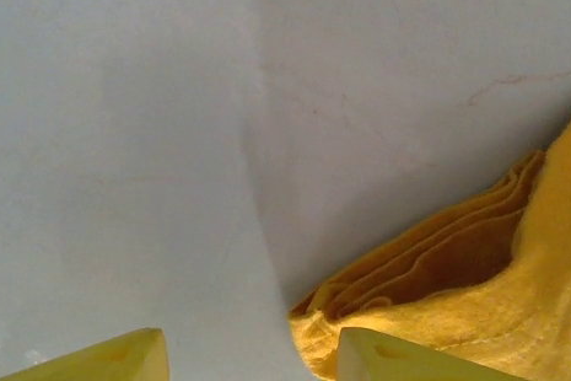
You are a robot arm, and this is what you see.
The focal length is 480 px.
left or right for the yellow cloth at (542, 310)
right
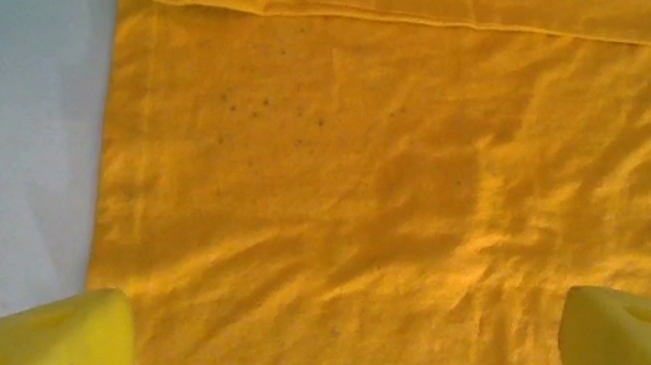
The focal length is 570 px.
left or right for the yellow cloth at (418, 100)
right
